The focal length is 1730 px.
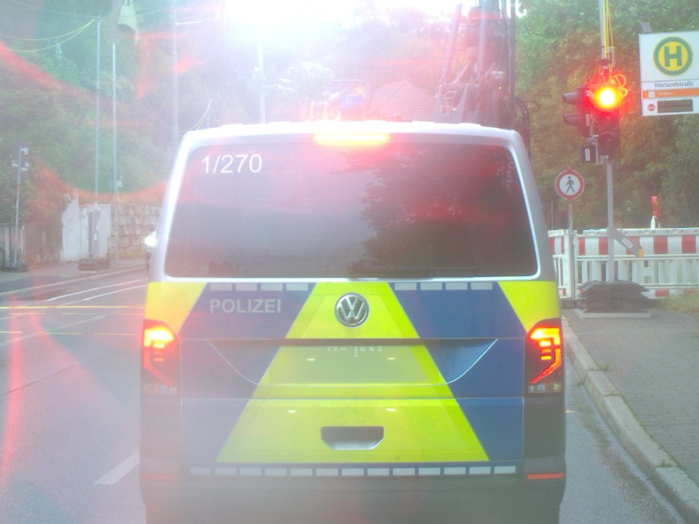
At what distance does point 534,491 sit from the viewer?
23.0ft

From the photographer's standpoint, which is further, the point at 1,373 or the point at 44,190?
the point at 44,190

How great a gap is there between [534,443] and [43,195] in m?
37.0

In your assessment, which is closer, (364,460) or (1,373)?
(364,460)

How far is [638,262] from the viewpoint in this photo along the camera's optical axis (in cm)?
2415

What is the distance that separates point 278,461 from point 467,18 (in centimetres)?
5144

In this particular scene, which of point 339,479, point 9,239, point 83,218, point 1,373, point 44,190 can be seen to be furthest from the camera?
point 83,218

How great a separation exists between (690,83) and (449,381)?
41.8ft

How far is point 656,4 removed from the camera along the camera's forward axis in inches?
1322

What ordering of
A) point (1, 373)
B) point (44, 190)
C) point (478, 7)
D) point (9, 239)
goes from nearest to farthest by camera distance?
point (1, 373), point (9, 239), point (44, 190), point (478, 7)

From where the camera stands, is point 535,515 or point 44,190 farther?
point 44,190

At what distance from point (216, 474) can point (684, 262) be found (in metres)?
17.8

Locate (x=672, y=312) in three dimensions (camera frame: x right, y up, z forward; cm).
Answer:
(435, -67, 2325)

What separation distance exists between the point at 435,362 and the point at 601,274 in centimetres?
1960

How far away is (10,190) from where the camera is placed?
139 ft

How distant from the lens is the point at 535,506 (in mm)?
6985

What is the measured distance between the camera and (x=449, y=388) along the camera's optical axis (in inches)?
276

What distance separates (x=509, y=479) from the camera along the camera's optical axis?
23.0 feet

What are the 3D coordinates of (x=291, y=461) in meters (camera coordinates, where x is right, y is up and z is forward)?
(-0.23, -0.80, 6.98)

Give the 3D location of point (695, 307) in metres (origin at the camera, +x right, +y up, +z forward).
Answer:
(4.65, -0.60, 23.23)

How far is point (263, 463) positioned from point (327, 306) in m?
0.68

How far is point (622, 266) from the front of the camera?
73.9ft

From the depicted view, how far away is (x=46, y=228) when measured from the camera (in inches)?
1700
